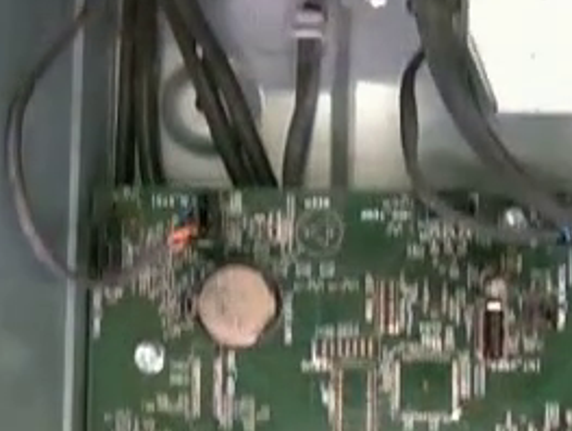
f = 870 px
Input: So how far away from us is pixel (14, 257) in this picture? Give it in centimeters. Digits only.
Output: 19.9
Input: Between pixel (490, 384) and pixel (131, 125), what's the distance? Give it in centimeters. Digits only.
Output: 12.1
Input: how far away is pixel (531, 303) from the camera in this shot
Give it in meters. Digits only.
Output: 0.218
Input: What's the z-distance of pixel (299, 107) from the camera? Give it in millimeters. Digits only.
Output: 241
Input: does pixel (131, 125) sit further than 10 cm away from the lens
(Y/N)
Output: Y
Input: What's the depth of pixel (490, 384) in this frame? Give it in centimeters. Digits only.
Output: 21.9
